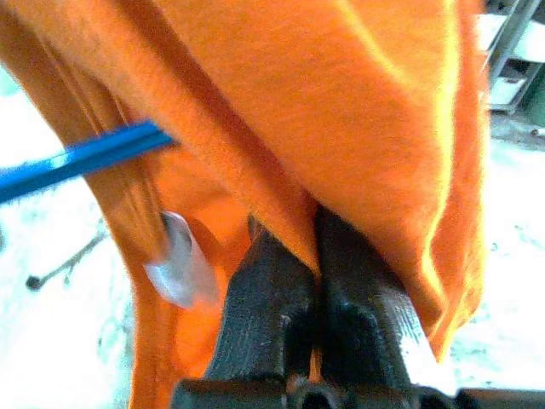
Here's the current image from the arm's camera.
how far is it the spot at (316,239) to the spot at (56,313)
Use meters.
1.001 m.
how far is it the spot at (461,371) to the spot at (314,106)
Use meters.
1.009 m.
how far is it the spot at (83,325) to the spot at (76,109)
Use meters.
0.934 m.
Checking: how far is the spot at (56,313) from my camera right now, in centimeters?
86.2 cm.
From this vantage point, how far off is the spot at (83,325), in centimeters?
84.8 cm.
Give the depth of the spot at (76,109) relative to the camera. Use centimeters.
7.8 cm.
